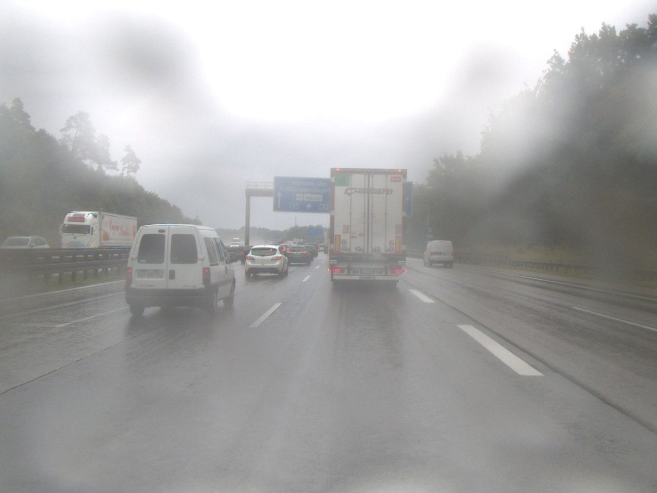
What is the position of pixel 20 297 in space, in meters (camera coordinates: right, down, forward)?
(-8.43, 1.34, 21.43)

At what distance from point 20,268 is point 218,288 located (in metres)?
9.99

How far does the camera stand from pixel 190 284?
15554 millimetres

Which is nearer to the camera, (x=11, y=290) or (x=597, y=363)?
(x=597, y=363)

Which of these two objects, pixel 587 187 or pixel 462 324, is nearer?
pixel 462 324

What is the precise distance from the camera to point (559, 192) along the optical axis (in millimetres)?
78344

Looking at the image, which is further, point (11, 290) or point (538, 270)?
point (538, 270)

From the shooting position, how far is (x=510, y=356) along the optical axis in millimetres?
10621

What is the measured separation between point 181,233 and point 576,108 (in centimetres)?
6231

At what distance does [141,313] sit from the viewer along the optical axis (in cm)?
1569

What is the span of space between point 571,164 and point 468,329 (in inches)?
2366

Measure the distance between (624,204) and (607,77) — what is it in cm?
1366

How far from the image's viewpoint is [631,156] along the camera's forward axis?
55.1 metres

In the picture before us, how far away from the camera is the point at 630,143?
55079 mm

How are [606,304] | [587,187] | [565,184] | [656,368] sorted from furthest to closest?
[565,184] → [587,187] → [606,304] → [656,368]

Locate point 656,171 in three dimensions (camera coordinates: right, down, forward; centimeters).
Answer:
(2588, -561, 5894)

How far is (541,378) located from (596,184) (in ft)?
218

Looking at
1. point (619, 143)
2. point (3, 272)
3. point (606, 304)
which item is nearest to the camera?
point (606, 304)

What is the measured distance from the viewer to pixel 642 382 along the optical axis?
865 centimetres

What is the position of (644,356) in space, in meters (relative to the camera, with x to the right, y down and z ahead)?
(4.47, 1.49, 10.58)

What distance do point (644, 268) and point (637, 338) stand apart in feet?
82.9

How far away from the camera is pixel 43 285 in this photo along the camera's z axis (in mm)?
26544

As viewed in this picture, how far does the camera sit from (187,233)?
15663mm
